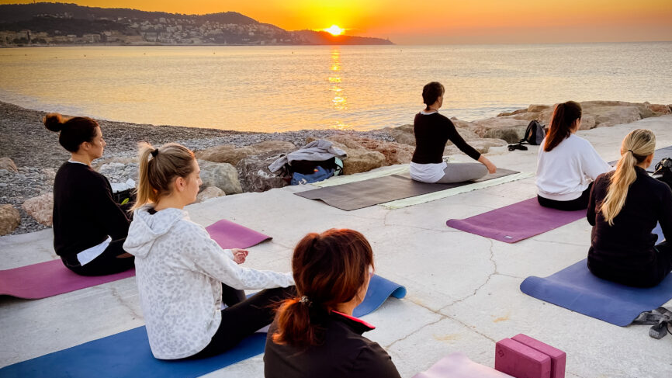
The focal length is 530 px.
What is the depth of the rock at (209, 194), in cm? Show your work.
Opposite edges: (196, 200), (225, 192)
Real size: about 36.2 cm
Size in the image = sqrt((225 - 196)^2 + (200 - 192)^2) = 30 px
Depth = focal length * real size / size in the image = 530 * 36.2 / 30 = 639.5 cm
